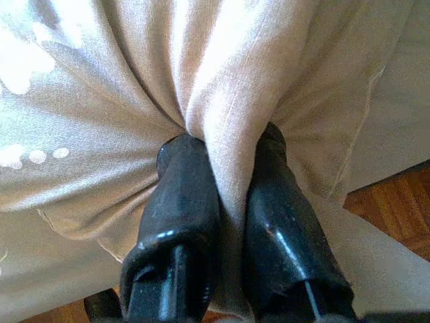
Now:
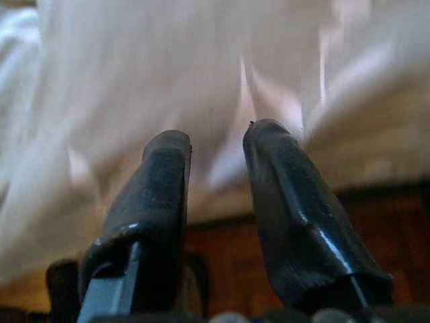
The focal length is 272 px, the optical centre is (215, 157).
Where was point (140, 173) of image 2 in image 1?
on the gripper
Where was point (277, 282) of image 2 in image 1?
on the gripper
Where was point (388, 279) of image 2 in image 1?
on the gripper
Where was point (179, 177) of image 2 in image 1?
on the gripper
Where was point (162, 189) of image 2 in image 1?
on the gripper
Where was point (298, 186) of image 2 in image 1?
on the gripper
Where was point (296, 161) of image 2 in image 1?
on the gripper
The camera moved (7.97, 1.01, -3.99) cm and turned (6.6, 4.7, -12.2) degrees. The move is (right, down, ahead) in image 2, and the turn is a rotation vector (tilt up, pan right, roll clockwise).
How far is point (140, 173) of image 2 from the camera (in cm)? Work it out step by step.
Same point in image 1: it moves with the camera, so can't triangulate
Estimated depth ≈ 6.8 cm
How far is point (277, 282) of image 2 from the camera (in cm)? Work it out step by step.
Same point in image 1: it moves with the camera, so can't triangulate
Estimated depth ≈ 6.8 cm
